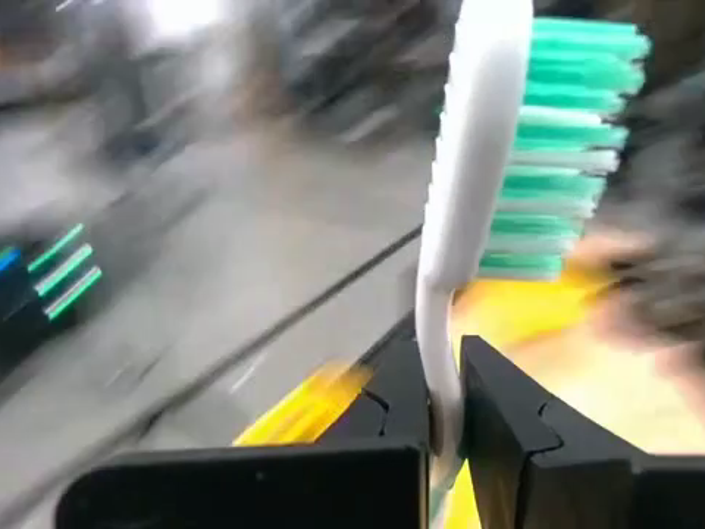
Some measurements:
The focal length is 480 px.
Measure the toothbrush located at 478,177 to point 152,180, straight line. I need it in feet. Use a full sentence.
The real-world distance between the toothbrush located at 478,177 and point 152,180 is approximately 14.0 feet.

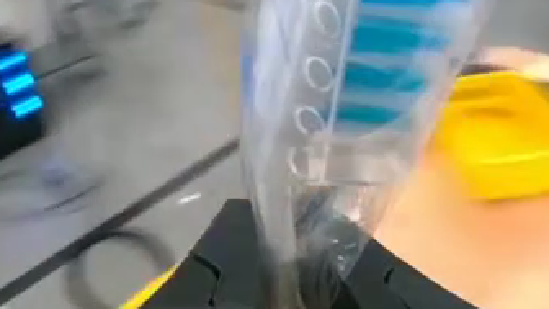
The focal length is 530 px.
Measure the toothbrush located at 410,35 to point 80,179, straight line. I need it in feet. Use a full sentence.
The real-world distance between the toothbrush located at 410,35 and point 80,179 is approximately 7.0 feet.

